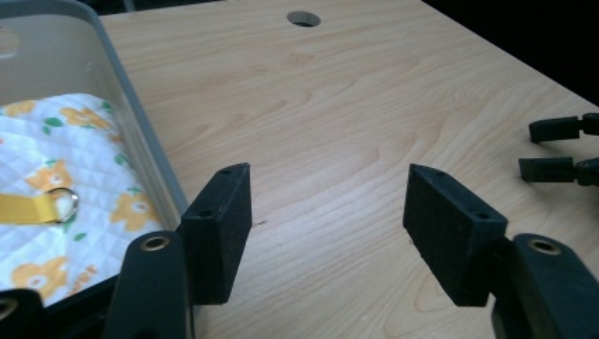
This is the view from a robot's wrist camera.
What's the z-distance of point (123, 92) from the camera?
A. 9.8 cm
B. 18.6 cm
B.
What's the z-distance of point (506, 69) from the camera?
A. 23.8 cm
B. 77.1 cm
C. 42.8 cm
C.
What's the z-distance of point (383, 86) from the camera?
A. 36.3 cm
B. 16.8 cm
A.
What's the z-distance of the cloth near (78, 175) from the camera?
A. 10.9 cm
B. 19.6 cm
B.
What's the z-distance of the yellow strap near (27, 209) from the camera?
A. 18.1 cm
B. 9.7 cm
A.
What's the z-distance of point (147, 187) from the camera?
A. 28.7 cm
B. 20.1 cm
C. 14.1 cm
B.
